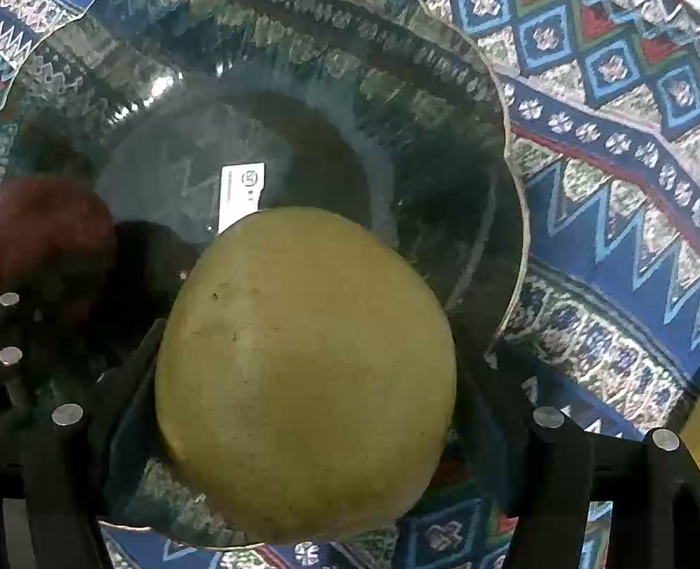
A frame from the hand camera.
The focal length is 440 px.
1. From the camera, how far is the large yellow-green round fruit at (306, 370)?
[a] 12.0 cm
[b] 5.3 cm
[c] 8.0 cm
c
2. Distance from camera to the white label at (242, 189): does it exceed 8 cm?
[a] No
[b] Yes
b
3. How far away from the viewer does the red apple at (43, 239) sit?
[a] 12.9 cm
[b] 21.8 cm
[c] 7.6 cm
a
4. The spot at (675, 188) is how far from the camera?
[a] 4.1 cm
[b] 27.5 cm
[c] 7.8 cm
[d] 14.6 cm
d
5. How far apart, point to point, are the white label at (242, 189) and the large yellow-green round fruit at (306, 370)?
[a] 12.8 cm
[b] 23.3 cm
a
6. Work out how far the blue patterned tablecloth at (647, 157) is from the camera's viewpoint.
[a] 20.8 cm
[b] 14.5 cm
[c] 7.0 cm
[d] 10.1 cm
b
